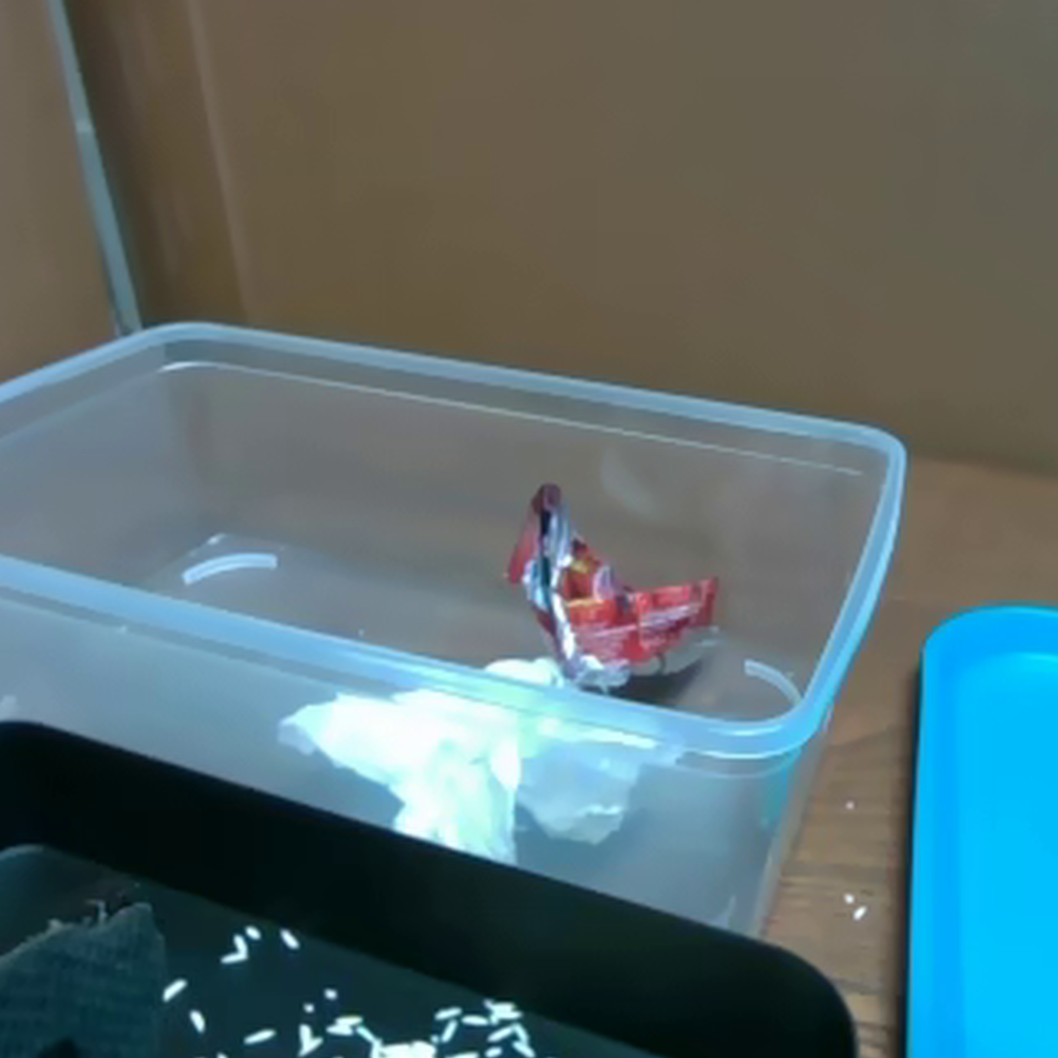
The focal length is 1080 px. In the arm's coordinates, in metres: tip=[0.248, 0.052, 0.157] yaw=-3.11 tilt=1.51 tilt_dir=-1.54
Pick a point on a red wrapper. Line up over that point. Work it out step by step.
Red wrapper: at (627, 631)
Where the gripper would land: below the image
Offset right in the image ≈ -0.010 m
Offset up in the image ≈ 0.222 m
Image right, in the arm's axes = (cos(yaw), sin(yaw)) = (cos(-3.11), sin(-3.11)) = (-1.000, -0.032)
Image up, in the arm's axes = (-sin(yaw), cos(yaw)) = (0.032, -1.000)
Move = offset right × image right + offset up × image up = -0.010 × (-1.000, -0.032) + 0.222 × (0.032, -1.000) = (0.017, -0.222) m
Target = tip + move = (0.248, 0.052) + (0.017, -0.222) = (0.265, -0.170) m
Length of the move = √(0.017² + (-0.222)²) = 0.223 m
Already lined up (within 0.02 m)? 0.223 ≥ 0.02, so no
